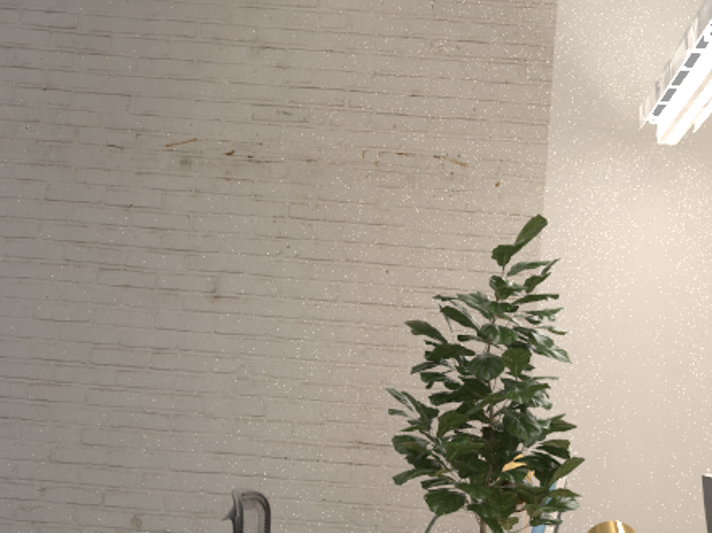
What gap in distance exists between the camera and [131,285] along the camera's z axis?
5.56 m

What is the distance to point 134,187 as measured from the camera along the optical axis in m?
5.60

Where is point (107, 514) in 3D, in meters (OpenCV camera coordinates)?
(-0.93, 0.93, 5.48)

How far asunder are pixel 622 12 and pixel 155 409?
2377 mm

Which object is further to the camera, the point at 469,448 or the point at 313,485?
the point at 313,485

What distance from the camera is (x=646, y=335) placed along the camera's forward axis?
17.7ft

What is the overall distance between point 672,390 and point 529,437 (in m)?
2.48

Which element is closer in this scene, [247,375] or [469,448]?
[469,448]

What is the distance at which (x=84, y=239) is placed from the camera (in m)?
5.59

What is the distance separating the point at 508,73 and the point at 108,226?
5.45 feet

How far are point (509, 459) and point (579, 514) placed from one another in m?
2.23

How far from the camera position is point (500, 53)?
18.2ft

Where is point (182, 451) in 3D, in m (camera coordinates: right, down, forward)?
(-0.65, 0.70, 5.48)

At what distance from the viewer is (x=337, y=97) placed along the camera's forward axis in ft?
18.3

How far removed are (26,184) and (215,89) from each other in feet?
2.67

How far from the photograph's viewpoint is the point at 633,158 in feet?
18.0

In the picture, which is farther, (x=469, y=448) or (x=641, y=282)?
(x=641, y=282)

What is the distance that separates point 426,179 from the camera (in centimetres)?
553

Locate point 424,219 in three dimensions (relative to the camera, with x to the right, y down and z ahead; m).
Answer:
(0.27, -0.18, 5.51)

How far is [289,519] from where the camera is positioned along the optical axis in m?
5.43

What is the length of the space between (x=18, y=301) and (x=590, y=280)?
2.20 m
